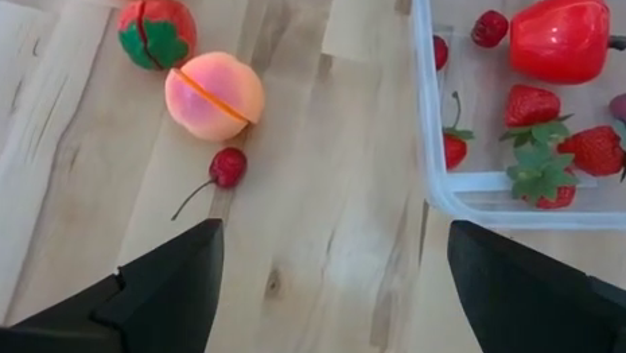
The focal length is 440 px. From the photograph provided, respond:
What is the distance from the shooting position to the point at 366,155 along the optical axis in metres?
0.281

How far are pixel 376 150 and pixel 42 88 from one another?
218 mm

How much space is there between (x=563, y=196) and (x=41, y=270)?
0.306 metres

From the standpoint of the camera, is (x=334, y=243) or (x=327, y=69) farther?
(x=327, y=69)

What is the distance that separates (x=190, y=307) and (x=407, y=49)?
0.262 meters

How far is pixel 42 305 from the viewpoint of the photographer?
0.242 m

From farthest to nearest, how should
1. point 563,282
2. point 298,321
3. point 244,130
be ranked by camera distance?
1. point 244,130
2. point 298,321
3. point 563,282

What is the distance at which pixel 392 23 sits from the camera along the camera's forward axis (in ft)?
1.001

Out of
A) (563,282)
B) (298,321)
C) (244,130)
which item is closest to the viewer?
(563,282)

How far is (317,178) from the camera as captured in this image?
0.274 m

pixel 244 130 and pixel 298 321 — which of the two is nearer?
pixel 298 321

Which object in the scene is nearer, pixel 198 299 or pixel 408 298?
pixel 198 299

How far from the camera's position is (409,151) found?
0.284 metres

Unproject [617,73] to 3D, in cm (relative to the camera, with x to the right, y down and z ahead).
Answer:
(21.5, -7.3, 31.1)

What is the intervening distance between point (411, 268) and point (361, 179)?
6.2 cm

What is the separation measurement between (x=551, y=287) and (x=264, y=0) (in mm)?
277

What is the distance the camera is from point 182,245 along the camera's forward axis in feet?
0.286

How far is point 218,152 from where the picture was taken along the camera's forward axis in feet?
0.848

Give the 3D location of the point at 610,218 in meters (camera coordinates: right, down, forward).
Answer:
(0.141, 0.020, 0.211)

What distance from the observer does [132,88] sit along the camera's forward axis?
0.904 feet

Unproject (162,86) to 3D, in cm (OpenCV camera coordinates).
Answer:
(-9.8, -5.8, 27.8)

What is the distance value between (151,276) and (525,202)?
10.43 inches

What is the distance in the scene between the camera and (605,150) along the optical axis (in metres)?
0.267
